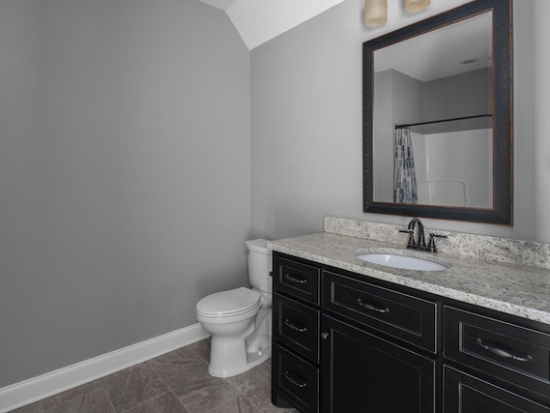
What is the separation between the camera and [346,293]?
54.8 inches

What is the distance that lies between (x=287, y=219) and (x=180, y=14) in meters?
1.75

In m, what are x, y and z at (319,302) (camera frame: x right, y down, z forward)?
(0.21, 0.46, 1.52)

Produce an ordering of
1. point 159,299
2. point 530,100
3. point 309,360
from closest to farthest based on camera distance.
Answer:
point 530,100, point 309,360, point 159,299

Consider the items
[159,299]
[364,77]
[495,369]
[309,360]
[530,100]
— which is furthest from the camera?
[159,299]

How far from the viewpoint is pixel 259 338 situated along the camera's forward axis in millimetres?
2368

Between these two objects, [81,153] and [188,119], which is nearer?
[81,153]

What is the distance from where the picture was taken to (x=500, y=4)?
55.0 inches

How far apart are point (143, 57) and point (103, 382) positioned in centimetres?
219

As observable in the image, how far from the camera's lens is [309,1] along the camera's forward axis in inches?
87.4

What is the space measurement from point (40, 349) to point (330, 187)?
206 centimetres

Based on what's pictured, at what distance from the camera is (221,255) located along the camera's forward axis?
2.72m

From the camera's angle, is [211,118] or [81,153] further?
[211,118]

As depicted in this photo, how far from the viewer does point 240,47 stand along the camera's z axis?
2770mm

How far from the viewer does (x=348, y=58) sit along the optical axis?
2.05 metres

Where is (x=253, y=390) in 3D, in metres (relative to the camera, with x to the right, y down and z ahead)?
(-0.13, 1.13, 1.95)

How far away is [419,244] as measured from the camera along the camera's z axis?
1.66 metres

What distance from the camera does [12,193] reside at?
1.77 meters

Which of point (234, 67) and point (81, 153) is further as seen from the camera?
point (234, 67)

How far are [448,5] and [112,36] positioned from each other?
1.99 m

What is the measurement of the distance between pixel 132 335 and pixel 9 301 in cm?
78

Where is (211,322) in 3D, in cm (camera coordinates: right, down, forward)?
(-40, 73, 199)

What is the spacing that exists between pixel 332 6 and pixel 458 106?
113cm
